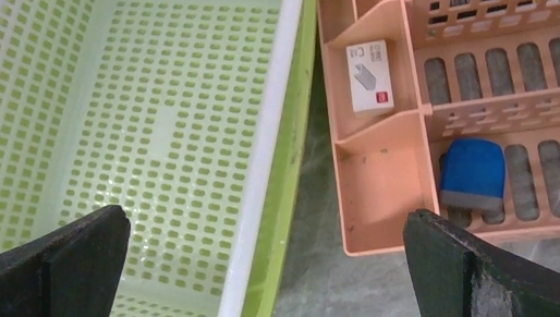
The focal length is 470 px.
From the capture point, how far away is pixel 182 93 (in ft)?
1.410

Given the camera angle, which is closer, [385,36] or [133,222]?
[385,36]

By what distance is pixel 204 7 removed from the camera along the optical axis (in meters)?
0.448

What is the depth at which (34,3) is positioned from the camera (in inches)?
16.22

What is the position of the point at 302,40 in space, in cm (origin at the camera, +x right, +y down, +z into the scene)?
(1.6, -8.3, 33.4)

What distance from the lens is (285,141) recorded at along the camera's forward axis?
0.302 meters

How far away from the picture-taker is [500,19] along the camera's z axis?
35.3 centimetres

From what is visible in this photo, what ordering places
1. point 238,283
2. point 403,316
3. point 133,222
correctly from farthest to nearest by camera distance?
point 133,222 → point 403,316 → point 238,283

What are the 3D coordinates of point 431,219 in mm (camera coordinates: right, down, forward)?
(41, 16, 126)

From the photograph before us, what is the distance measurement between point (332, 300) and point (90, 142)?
26.1 cm

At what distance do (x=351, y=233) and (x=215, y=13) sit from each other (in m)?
0.239

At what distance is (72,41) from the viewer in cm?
44.9

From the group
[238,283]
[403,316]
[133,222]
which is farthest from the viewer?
[133,222]

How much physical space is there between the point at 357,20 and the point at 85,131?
0.890ft

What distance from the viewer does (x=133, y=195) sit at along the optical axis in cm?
42.3

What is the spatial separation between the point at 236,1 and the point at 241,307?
28.6 centimetres

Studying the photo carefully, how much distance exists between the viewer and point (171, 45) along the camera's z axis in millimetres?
445

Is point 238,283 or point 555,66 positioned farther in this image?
point 555,66

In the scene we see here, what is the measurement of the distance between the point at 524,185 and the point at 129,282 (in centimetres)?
32.6

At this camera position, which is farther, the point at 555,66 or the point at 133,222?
the point at 133,222

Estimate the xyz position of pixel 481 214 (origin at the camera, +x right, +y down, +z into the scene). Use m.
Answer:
(0.151, 0.042, 0.353)

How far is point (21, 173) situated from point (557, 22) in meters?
0.459

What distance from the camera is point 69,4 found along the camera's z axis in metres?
0.440
